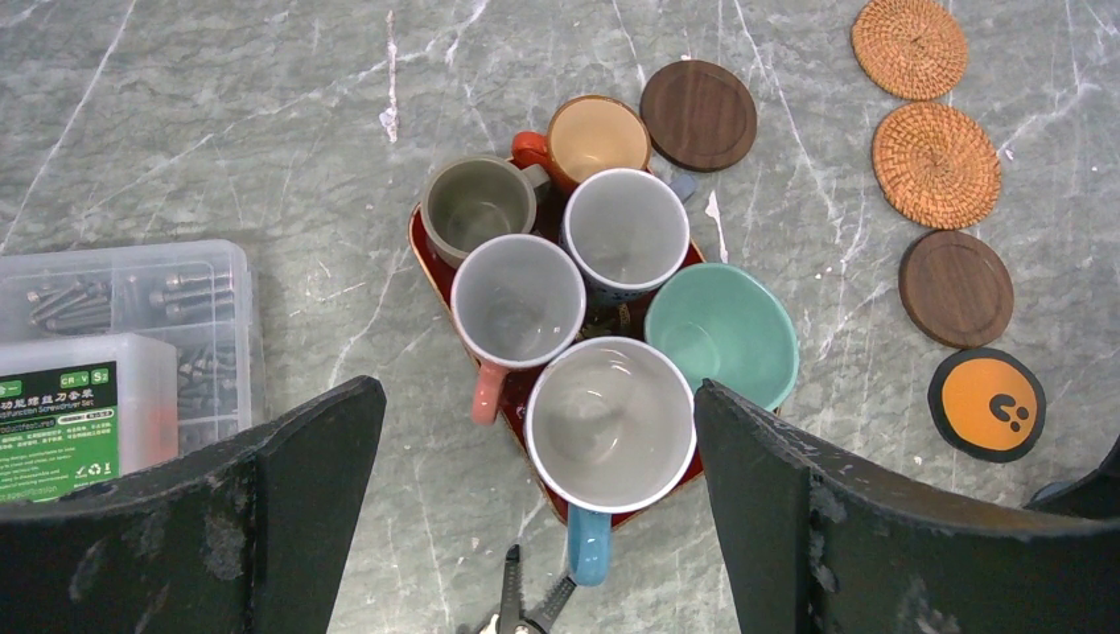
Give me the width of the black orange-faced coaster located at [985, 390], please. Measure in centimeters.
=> 8.9 cm
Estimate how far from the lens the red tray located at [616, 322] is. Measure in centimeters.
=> 38.1 cm
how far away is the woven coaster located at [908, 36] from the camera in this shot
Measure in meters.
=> 0.463 m
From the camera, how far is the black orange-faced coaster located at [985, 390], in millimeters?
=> 411 mm
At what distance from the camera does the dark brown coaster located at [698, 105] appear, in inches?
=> 16.7 in
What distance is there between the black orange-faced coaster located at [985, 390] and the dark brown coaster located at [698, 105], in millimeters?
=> 296 mm
